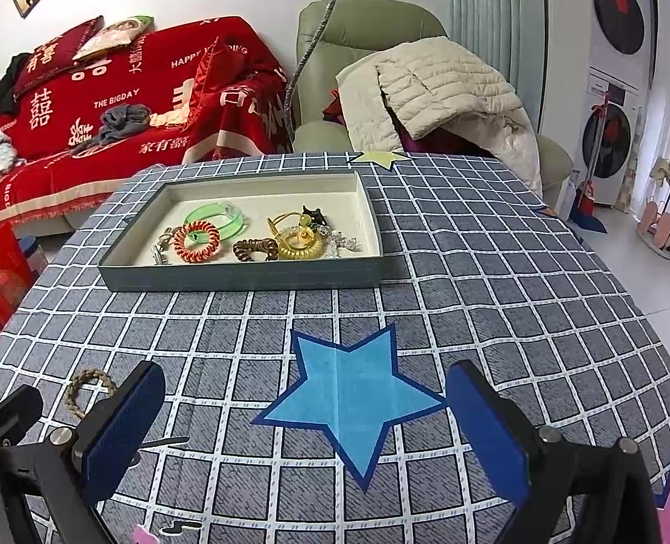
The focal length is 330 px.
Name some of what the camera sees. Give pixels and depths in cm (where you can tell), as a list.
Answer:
- brown coiled tie [254,249]
- blue star [350,397]: 22.5 cm
- orange coiled hair tie [196,241]
- translucent green bangle [215,210]

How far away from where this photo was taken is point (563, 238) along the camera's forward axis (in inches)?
15.43

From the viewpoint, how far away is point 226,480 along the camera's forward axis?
6.76 inches

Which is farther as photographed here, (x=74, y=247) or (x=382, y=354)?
(x=74, y=247)

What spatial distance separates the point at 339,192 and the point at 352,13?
48.90 inches

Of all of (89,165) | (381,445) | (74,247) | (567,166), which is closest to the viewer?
(381,445)

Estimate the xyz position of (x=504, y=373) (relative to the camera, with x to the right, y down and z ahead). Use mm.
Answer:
(136, 80, 234)

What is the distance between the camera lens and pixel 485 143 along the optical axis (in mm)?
790

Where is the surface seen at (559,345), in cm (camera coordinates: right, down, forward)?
(20.9, 6.7, 25.3)

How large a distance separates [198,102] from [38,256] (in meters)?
0.875

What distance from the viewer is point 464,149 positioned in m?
0.815

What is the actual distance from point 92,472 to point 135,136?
1.486m

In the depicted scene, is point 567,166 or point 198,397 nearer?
point 198,397

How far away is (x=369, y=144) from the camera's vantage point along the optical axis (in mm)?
794

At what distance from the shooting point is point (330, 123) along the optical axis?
965 mm

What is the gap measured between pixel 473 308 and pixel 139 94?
1.847 metres

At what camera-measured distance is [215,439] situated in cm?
19.4

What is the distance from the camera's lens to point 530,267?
34.1cm
